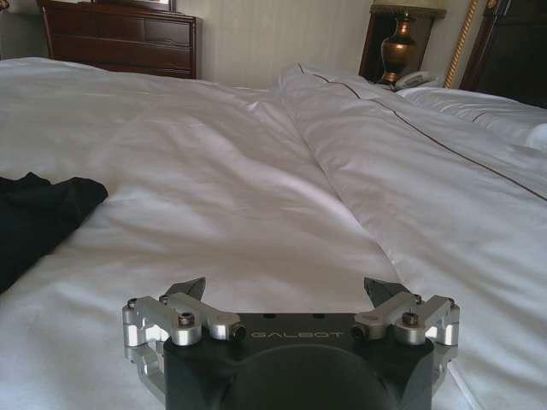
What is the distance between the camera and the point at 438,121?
59.9 centimetres
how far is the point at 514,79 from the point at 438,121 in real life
117.1 centimetres
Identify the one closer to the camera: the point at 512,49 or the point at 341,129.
the point at 341,129
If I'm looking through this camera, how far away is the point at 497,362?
23.1 centimetres
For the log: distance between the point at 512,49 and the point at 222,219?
163.9 centimetres
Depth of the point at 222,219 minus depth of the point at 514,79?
-97.6 centimetres
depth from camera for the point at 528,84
134.9 centimetres
